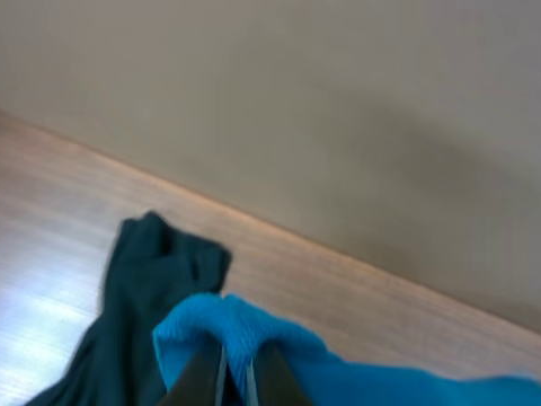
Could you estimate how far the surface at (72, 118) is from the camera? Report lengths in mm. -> 415 millimetres.
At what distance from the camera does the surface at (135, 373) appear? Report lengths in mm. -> 341 millimetres.
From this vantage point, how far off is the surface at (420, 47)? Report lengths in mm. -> 221 millimetres.
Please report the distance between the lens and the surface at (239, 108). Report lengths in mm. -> 314 millimetres.
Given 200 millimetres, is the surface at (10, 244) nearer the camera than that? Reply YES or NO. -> NO.
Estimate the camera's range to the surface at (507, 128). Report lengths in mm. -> 251 millimetres.
